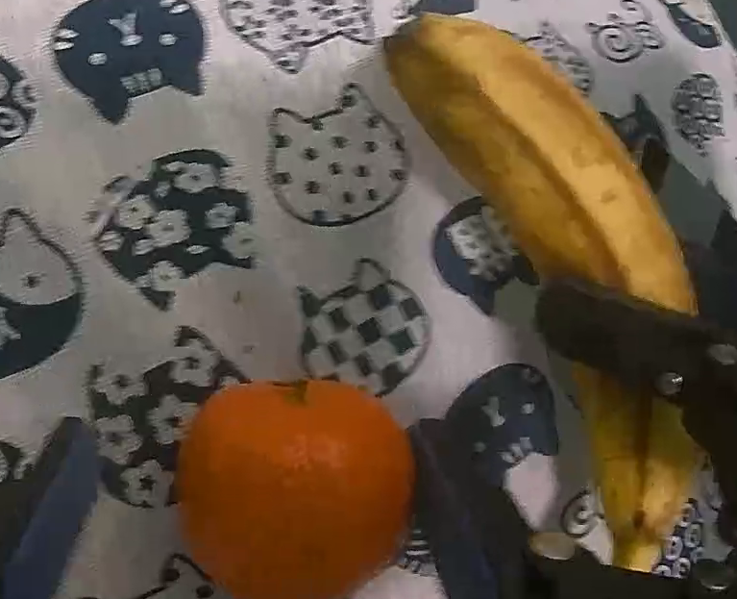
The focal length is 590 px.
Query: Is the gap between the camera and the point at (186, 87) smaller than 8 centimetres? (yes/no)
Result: no
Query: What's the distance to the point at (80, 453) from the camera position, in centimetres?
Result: 9.4 centimetres
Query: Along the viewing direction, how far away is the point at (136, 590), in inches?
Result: 4.4 inches
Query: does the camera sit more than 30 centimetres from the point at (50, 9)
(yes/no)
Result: no
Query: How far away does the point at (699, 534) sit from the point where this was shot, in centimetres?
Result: 19.2 centimetres
